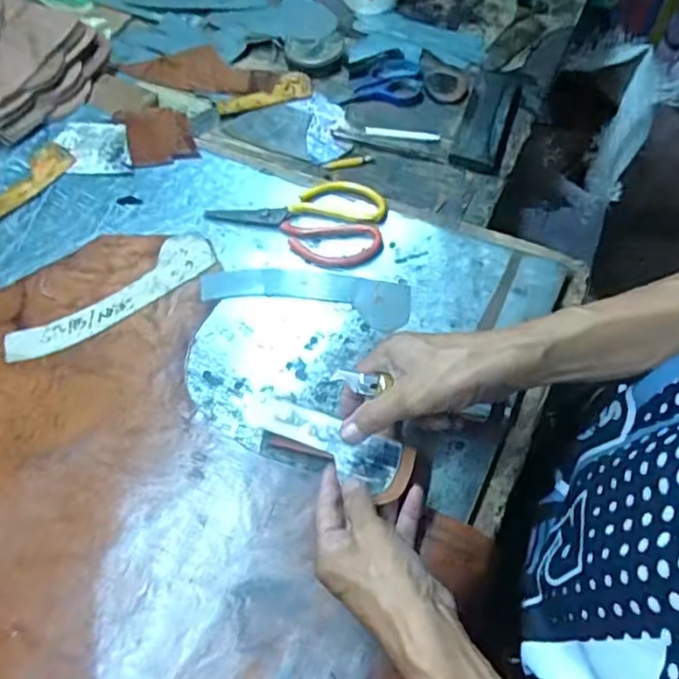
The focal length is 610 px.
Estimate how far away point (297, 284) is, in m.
0.574
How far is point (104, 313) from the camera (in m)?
0.579
